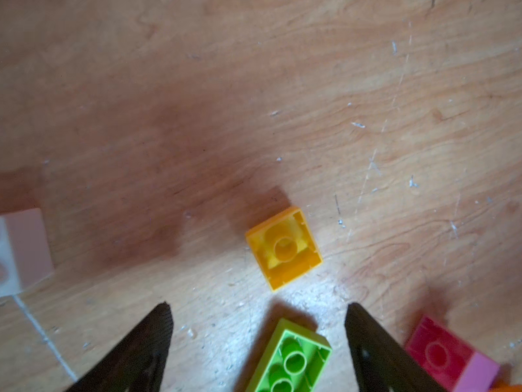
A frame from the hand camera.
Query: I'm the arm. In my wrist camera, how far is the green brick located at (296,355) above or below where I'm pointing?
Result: 5.1 centimetres down
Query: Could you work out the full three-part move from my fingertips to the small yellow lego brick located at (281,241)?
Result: 1.3 centimetres right, then 1.1 centimetres up, then 3.2 centimetres forward
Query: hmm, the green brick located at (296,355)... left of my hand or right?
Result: right
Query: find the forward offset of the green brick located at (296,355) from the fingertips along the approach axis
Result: 1.1 centimetres
